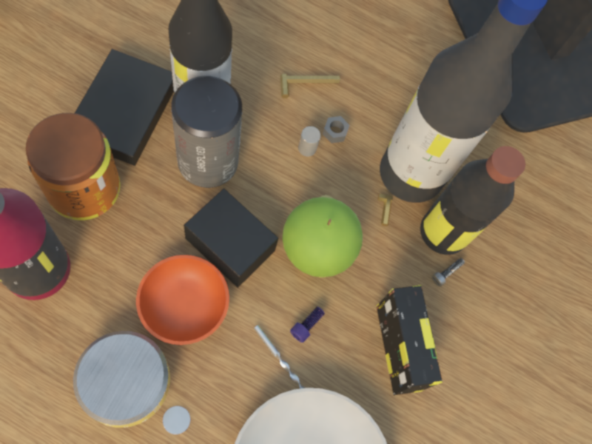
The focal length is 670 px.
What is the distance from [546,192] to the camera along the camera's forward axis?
77.2cm

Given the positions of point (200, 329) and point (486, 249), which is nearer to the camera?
point (200, 329)

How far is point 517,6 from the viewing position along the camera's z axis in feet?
1.567

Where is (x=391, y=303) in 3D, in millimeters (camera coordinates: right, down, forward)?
(91, 77, 642)

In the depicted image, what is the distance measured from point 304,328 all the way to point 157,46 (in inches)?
14.61

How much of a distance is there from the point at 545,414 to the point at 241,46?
1.715ft

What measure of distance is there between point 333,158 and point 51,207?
30.6cm

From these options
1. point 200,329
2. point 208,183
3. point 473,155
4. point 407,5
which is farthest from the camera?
point 407,5

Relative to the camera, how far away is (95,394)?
1.983ft

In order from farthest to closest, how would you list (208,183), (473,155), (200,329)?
(473,155)
(208,183)
(200,329)

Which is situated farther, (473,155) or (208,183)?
(473,155)

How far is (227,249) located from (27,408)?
0.236 m

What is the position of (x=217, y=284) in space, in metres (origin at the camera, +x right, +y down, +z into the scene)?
(-0.079, 0.063, 0.674)

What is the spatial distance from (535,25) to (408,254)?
13.86 inches

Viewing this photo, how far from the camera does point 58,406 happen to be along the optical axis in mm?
630

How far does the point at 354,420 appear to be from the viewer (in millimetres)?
639

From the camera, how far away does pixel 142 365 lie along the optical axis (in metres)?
0.618

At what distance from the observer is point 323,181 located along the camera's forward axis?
744mm

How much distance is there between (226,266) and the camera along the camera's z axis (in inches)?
25.83

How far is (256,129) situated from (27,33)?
0.935 ft

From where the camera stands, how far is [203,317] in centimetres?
67.1

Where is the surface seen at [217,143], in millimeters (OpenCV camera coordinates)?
(-73, -73, 632)
